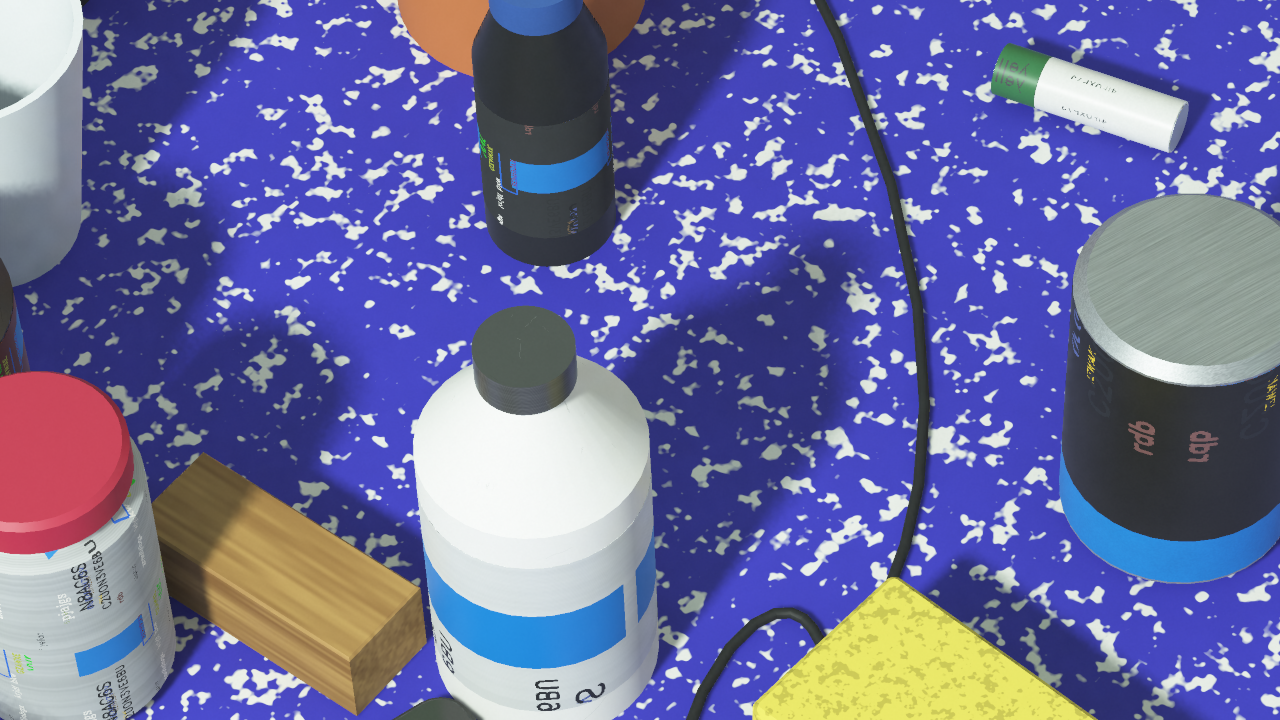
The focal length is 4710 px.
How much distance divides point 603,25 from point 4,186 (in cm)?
22.1

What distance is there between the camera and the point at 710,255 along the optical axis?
5.135ft

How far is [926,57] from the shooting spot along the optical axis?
1.62m

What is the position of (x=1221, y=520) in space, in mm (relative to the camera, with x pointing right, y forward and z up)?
(179, 1448, -49)

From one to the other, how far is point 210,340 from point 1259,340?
1.178 ft

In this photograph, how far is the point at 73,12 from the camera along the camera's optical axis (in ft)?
4.96

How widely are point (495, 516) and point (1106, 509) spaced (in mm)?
208

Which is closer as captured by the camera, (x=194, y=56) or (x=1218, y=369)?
(x=1218, y=369)

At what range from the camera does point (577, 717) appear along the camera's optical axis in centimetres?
144.3

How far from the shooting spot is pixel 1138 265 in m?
1.42

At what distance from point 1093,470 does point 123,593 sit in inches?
11.78

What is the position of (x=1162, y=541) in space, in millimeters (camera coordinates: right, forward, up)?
(162, 1456, -56)

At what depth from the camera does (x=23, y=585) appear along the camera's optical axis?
1.39 meters

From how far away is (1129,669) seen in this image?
57.42 inches

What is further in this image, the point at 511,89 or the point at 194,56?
the point at 194,56

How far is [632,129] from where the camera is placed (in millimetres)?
1600
